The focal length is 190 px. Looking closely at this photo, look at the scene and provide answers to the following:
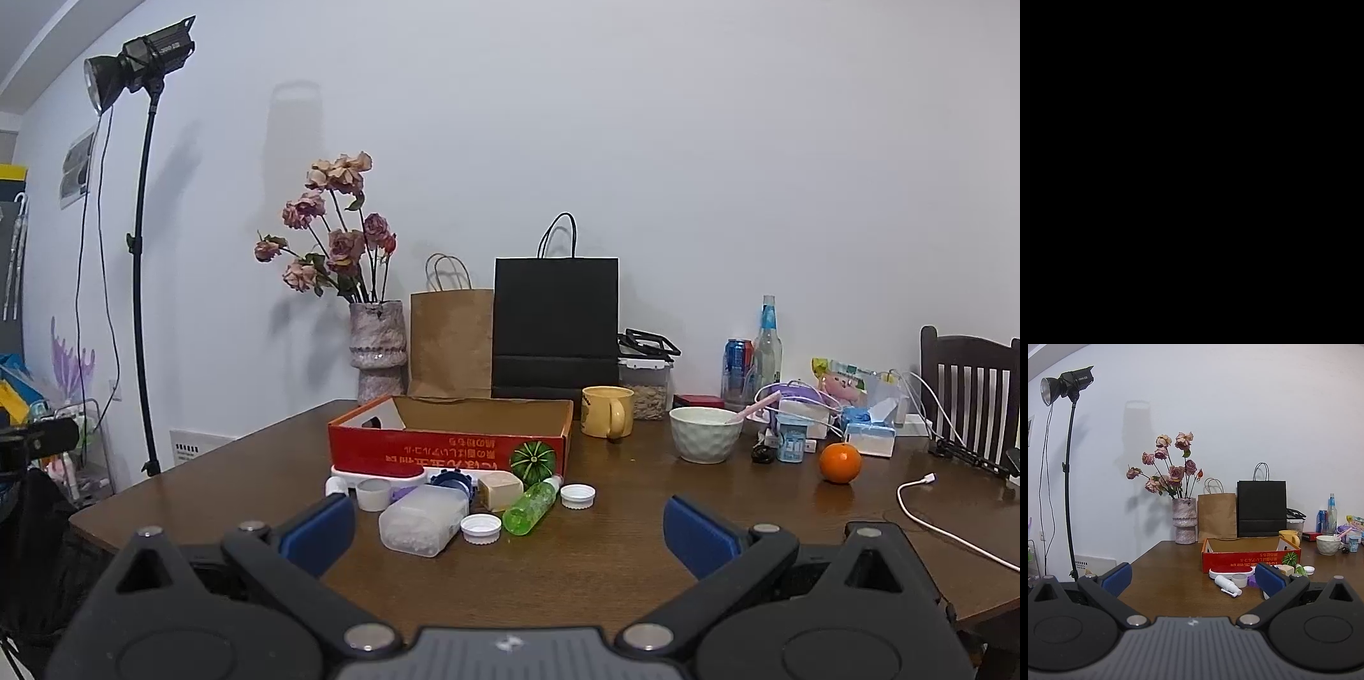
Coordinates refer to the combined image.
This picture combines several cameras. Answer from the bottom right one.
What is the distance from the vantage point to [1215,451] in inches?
41.79

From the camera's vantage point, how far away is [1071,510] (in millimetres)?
1228

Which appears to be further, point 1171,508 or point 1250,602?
point 1171,508

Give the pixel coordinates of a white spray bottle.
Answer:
[1226, 584]

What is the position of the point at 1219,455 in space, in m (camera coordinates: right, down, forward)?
(0.131, -0.321, 1.060)

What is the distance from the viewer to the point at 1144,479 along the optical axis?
1.133 m

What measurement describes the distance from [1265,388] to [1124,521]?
1240mm

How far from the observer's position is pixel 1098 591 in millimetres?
74

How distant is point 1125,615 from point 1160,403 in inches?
49.97

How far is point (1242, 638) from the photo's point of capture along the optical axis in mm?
49

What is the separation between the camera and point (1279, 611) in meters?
0.064

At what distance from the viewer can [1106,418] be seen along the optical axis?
1.140 metres

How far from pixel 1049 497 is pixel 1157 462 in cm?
100.4

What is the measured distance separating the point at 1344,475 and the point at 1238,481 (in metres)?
0.722

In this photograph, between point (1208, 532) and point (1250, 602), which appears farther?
point (1208, 532)

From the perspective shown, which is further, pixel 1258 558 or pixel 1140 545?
pixel 1140 545

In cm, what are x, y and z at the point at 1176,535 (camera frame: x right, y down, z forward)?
(-10.5, 12.8, 103.7)

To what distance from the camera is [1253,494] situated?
0.950 m

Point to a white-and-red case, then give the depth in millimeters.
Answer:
(1231, 571), 539 millimeters
